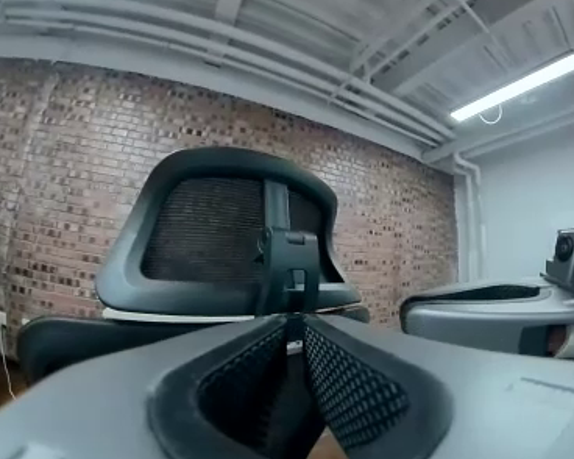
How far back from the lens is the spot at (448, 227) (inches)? 113.4 in
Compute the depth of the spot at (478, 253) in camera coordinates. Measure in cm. 245.8 cm
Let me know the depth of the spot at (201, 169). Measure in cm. 25.7 cm
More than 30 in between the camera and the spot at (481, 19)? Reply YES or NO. YES
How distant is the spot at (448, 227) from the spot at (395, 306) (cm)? 148.5 cm
